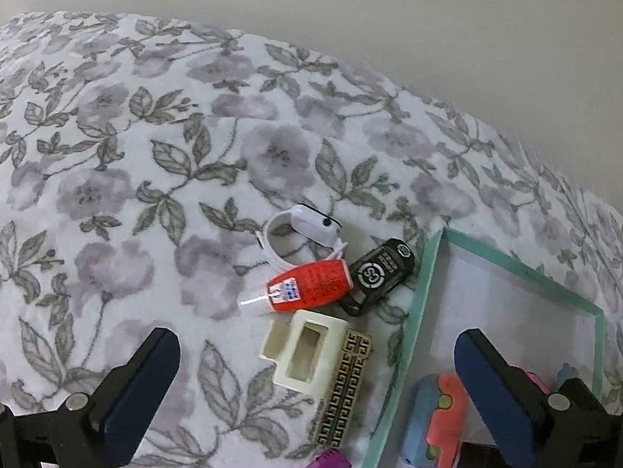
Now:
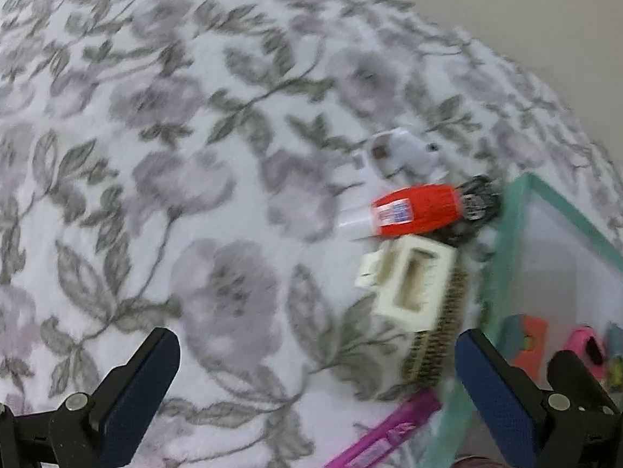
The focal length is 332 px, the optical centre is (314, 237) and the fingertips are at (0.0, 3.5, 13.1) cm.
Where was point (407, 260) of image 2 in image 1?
[299, 333]
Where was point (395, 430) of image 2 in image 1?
out of view
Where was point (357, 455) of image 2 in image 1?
out of view
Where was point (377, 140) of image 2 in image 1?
[276, 220]
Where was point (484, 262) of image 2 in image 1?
[399, 324]
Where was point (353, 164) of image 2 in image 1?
[258, 244]
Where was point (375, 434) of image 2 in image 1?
out of view
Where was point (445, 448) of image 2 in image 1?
out of view
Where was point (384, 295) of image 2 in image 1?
[279, 367]
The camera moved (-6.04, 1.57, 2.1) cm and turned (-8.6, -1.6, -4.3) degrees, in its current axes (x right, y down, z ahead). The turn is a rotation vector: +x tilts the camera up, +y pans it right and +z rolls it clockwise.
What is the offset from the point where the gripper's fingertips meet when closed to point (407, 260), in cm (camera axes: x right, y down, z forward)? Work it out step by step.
In image 1: (299, 333)
Lens distortion: small
Corrected for the turn = (299, 333) rotated by (8.6, 1.6, 4.3) degrees = (304, 280)
Shift in x = 304 - 407 = -103 px
Pixels from centre = 304 - 314 = -10 px
Depth = (focal length * move right - pixels from centre * move ahead) / shift = (332 * (-6.04) - (-10) * 2.1) / (-103) = (-2005.28 - (-21)) / (-103) = -1984.28 / (-103) = 19.3 cm
Right of the camera ≈ 5.6 cm
Down from the camera ≈ 1.4 cm
From the fingertips = (right, down, depth) - fingertips = (5.6, 1.4, 19.3) - (0.0, 3.5, 13.1) = (5.6, -2.1, 6.2) cm
Between the fingers? no
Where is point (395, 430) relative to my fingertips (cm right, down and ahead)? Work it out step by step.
In image 1: out of view, so can't triangulate
Depth by eye ≈ 16.6 cm
Right of the camera ≈ 4.7 cm
Down from the camera ≈ 11.2 cm
From the fingertips = (right, down, depth) - fingertips = (4.7, 11.2, 16.6) - (0.0, 3.5, 13.1) = (4.7, 7.7, 3.5) cm
Between the fingers? no
